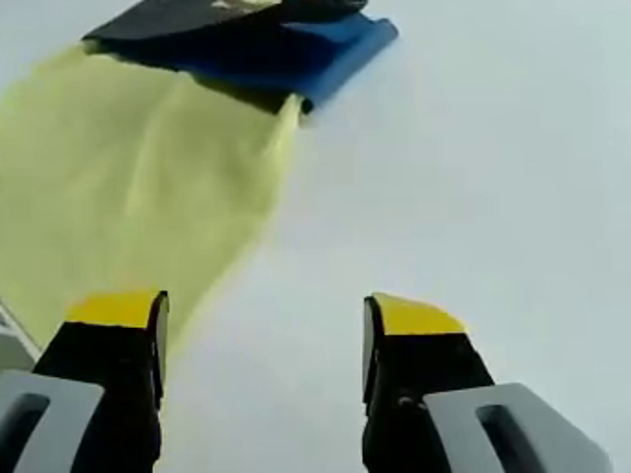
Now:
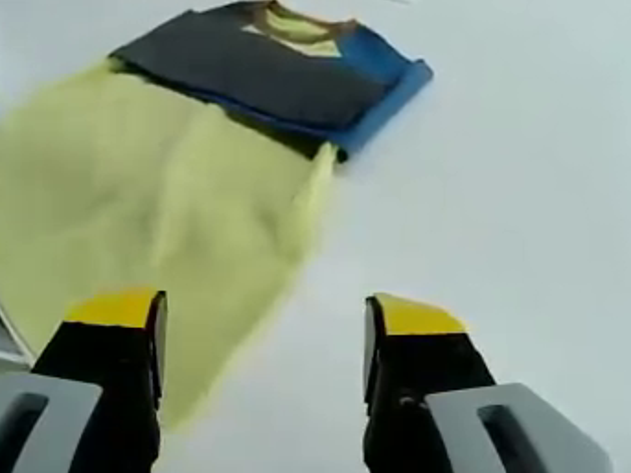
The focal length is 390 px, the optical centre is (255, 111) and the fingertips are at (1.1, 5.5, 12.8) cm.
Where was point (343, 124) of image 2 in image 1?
[307, 78]
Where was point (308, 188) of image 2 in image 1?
[272, 141]
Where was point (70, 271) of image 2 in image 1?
[50, 240]
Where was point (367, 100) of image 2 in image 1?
[331, 57]
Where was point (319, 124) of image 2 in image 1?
[284, 78]
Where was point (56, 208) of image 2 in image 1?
[37, 183]
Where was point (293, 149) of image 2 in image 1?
[258, 108]
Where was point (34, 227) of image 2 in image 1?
[16, 203]
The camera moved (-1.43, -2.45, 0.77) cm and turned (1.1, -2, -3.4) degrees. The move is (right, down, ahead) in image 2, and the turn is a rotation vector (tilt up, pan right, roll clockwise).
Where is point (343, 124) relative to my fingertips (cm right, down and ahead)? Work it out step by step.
In image 1: (307, 78)
Lens distortion: small
Without the rotation = (307, 78) rotated by (-1.1, 2, 3.4) degrees = (322, 89)
Shift in y = 89 - 124 = -35 px
Pixels from centre = 89 - 111 = -22 px
Depth = (focal length * move down - pixels from centre * move ahead) / shift = (390 * (-2.45) - (-22) * 0.77) / (-35) = (-955.5 - (-16.94)) / (-35) = -938.56 / (-35) = 26.8 cm
Right of the camera = (x - centre x) * depth / focal length = (343 - 255) * 26.8 / 390 = 6.0 cm
Down from the camera = (y - centre y) * depth / focal length = (124 - 111) * 26.8 / 390 = 0.9 cm
From the fingertips = (right, down, depth) - fingertips = (6.0, 0.9, 26.8) - (1.1, 5.5, 12.8) = (4.9, -4.6, 14.0) cm
Between the fingers? no
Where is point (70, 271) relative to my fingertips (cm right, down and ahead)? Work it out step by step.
In image 1: (50, 240)
Lens distortion: too large to triangulate
Estimated depth ≈ 21.9 cm
Right of the camera ≈ -12.1 cm
Down from the camera ≈ 10.4 cm
From the fingertips = (right, down, depth) - fingertips = (-12.1, 10.4, 21.9) - (1.1, 5.5, 12.8) = (-13.2, 4.9, 9.1) cm
Between the fingers? no
